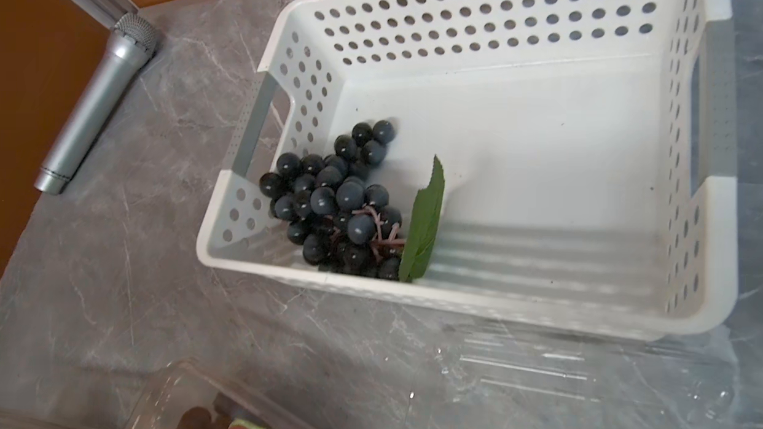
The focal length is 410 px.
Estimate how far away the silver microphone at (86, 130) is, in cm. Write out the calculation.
Actual size ≈ 23.2 cm
Edges: (53, 194), (144, 19)
Size in the image = √((144 − 53)² + (194 − 19)²) = 197 px
Depth = focal length × actual size / size in the image = 410 × 23.2 / 197 = 48.3 cm
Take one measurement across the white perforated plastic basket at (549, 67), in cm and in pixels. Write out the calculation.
Actual size ≈ 29.5 cm
Edges: (244, 137), (733, 130)
Size in the image = √((733 − 244)² + (137 − 130)²) = 489 px
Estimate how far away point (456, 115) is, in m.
0.339
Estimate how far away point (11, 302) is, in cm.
48.1
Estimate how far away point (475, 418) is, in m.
0.259
